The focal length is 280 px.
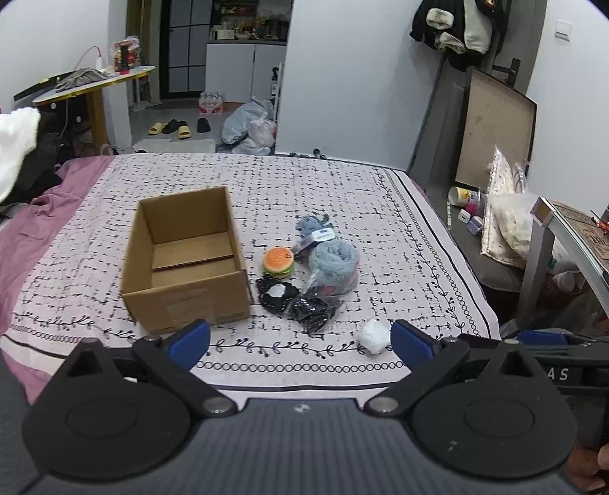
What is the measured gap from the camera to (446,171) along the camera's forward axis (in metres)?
0.813

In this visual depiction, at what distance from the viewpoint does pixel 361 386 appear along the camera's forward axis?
0.337 meters

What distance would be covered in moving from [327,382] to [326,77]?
62.35 inches

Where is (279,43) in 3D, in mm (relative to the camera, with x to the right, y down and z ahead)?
(-198, -1991, 2135)

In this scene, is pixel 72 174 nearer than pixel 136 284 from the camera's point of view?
No

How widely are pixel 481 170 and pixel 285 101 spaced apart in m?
1.175

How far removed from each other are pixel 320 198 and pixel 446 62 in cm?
139.6

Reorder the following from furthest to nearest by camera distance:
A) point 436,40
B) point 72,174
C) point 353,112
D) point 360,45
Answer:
1. point 353,112
2. point 360,45
3. point 436,40
4. point 72,174

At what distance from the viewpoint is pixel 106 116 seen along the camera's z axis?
1.378m

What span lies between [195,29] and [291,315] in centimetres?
341.0

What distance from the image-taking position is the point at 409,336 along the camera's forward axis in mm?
110

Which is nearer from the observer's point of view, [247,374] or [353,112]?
[247,374]

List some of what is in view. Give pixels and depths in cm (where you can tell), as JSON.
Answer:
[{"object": "clear bag", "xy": [334, 267]}, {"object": "white soft ball", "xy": [373, 336], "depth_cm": 36.0}, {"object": "grey desk", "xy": [571, 235]}, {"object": "burger plush", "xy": [279, 261], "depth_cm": 44.0}, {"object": "tag", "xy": [323, 234], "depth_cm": 45.5}]

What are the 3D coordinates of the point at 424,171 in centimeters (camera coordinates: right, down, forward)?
(75.8, -51.0, 157.3)

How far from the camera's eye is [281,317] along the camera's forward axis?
39.1cm

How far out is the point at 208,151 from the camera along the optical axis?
175.5cm

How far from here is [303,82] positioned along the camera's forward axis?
4.629 ft

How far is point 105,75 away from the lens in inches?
27.98
